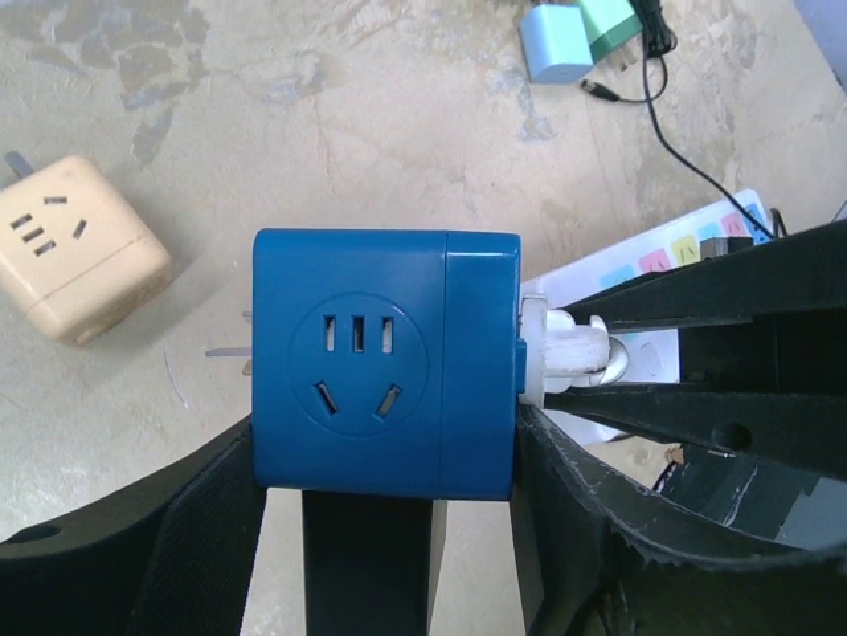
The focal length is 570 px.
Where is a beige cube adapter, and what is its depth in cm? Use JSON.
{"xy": [57, 237], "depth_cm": 21.8}
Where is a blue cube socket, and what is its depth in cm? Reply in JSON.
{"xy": [388, 357], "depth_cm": 12.0}
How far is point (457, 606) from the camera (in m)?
0.332
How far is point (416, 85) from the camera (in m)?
0.359
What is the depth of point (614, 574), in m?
0.075
